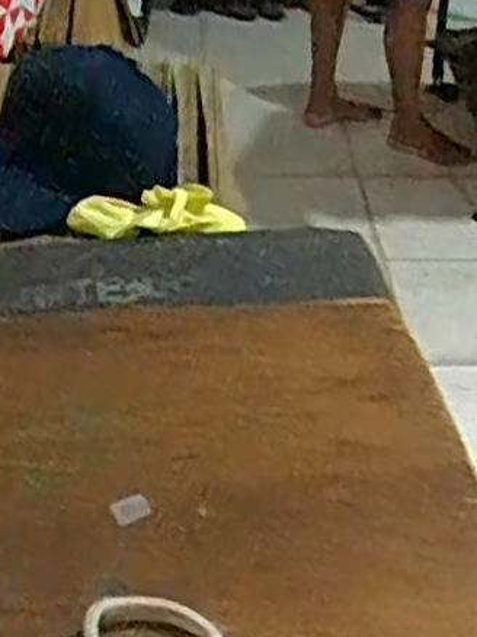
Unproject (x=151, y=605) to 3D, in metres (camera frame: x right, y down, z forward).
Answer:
(-0.050, 0.167, 0.575)

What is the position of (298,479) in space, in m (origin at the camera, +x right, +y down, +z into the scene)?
(0.042, 0.111, 0.689)

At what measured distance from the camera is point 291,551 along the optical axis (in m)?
0.64

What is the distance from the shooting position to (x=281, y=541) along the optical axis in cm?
64.7

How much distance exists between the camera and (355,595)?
60.8 centimetres

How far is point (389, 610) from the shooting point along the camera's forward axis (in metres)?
0.60

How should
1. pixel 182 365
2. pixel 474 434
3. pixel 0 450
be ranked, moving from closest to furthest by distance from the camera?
pixel 0 450 < pixel 182 365 < pixel 474 434

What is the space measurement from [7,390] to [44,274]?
0.14 meters

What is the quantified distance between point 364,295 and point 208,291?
0.13m

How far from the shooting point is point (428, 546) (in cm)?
63.2

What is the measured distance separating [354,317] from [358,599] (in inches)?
10.43

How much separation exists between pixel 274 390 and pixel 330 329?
3.15 inches

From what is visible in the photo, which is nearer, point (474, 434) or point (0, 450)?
point (0, 450)

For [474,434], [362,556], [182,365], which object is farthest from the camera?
[474,434]

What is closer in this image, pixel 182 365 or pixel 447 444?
pixel 447 444

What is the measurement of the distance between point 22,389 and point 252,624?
0.885 feet

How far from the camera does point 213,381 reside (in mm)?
755

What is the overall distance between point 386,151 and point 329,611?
2.45 metres

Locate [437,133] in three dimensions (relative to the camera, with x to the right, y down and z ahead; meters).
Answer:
(0.554, -0.516, 2.828)

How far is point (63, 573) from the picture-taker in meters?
0.61

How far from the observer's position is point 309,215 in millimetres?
2971

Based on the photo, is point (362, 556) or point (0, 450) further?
point (0, 450)

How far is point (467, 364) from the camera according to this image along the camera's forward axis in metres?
2.13
